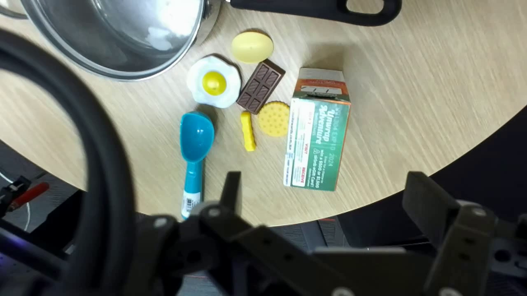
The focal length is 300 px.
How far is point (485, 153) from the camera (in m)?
0.616
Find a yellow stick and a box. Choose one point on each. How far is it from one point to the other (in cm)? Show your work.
Yellow stick: at (248, 132), depth ≈ 39.6 cm
Box: at (316, 144), depth ≈ 26.9 cm
Difference across the image ≈ 7.1 cm
Depth difference = 39.6 - 26.9 = 12.7 cm
Distance = √(difference across the image² + depth difference²) = √(7.1² + 12.7²) = 14.5 cm
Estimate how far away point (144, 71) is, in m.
0.288
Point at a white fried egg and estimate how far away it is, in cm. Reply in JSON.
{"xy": [215, 82], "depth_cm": 37.1}
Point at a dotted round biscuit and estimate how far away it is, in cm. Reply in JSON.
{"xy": [274, 119], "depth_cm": 38.9}
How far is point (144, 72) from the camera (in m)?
0.287
